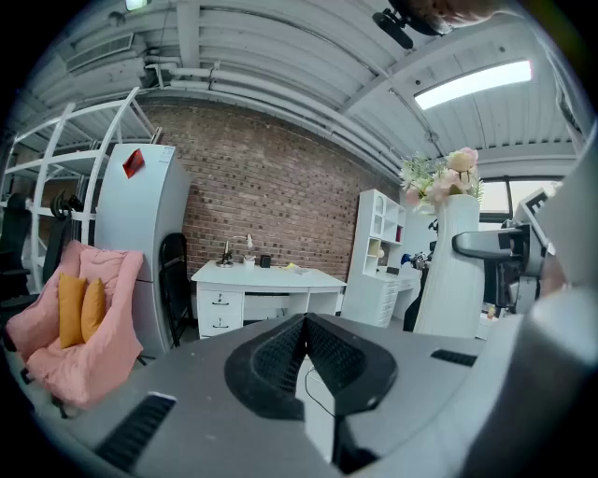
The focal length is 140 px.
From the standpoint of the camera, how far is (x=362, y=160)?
201.9cm

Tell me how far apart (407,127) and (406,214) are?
5.026 ft

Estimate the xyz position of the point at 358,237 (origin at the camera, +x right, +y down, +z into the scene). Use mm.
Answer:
(802, -40, 1890)

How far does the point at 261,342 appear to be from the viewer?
0.06 metres

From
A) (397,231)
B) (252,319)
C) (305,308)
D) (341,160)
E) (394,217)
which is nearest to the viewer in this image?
(305,308)

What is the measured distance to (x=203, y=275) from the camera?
0.83m

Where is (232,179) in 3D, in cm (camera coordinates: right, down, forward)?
(-70.8, -62.9, 131.1)

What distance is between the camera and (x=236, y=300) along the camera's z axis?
0.90 meters

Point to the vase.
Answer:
(449, 266)

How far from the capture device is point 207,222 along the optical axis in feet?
4.10

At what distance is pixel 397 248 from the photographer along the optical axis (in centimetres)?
235.4

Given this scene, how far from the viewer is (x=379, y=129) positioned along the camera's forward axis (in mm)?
1619

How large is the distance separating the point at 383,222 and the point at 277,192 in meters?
1.47

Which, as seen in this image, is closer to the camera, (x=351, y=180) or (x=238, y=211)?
(x=238, y=211)

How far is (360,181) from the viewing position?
2.01 metres

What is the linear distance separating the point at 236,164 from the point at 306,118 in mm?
1015

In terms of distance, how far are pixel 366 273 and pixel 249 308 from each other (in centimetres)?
148.4

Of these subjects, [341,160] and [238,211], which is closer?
[238,211]
